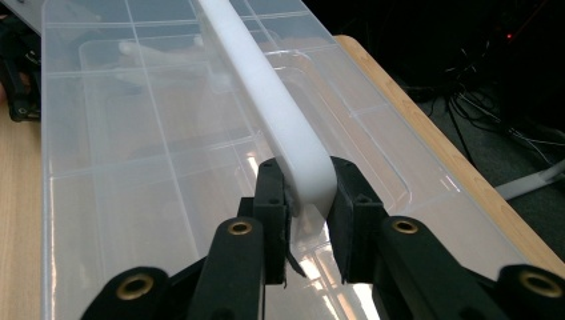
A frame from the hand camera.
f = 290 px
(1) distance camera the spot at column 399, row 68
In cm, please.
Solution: 158.5 centimetres
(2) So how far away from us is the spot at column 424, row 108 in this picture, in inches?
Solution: 61.0 inches
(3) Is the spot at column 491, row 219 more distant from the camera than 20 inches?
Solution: no
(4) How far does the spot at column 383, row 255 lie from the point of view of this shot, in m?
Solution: 0.069 metres
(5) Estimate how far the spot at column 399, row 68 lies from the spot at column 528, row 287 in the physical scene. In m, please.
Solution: 1.727 metres
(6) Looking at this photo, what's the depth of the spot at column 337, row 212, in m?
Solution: 0.087 metres
